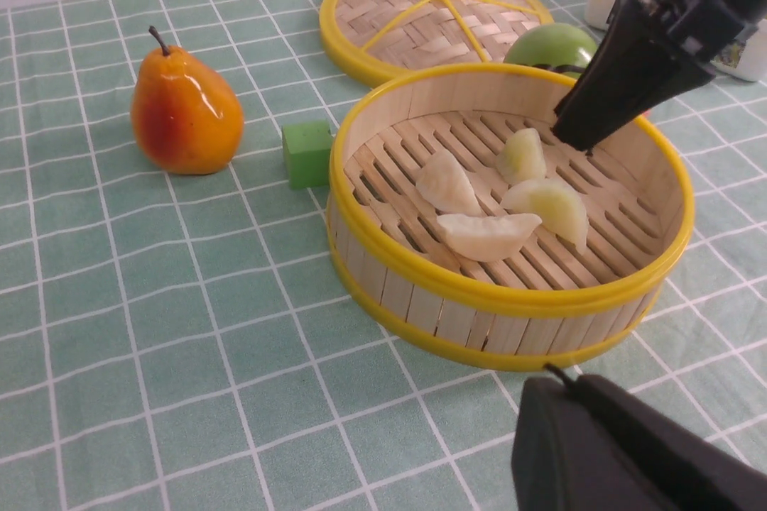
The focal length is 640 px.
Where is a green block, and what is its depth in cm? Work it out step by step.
Pixel: (307, 152)
Endpoints: (305, 122), (313, 187)
Apparent size = sqrt((313 - 305)^2 + (187 - 122)^2) = 65 px
Physical size ≈ 4.8 cm
Depth = focal length * physical size / apparent size = 640 * 4.8 / 65 = 47.3 cm
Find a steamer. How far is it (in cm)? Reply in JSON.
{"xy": [496, 294], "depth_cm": 32.5}
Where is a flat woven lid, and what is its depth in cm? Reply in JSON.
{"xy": [427, 32], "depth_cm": 58.1}
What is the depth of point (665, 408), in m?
0.363
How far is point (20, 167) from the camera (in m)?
0.492
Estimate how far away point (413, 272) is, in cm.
33.9
